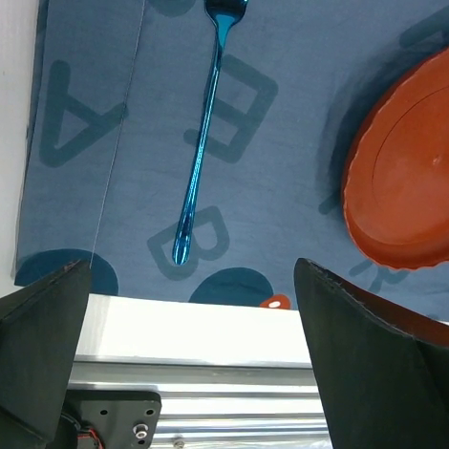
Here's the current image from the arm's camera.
The fingertips lie closer to one of the orange plate near (x=416, y=196) and the fork near (x=224, y=5): the fork.
